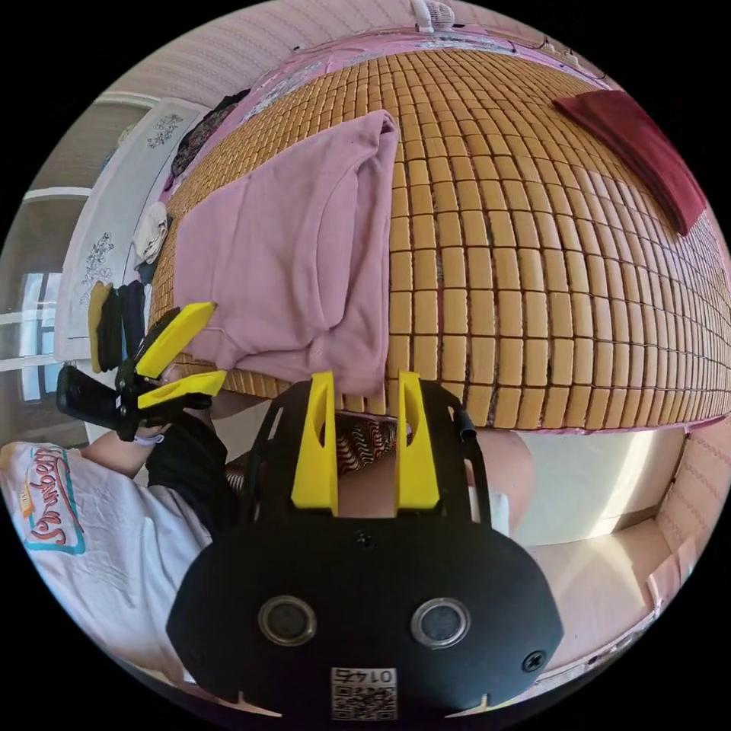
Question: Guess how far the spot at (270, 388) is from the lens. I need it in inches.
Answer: 10.5 in

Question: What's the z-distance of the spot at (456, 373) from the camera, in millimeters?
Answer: 177 mm

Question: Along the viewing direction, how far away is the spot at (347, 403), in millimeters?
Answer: 229 mm

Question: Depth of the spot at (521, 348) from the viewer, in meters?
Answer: 0.152 m

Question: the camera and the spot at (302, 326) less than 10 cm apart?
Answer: No

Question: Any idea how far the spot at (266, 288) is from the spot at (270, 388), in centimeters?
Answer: 13.0 cm

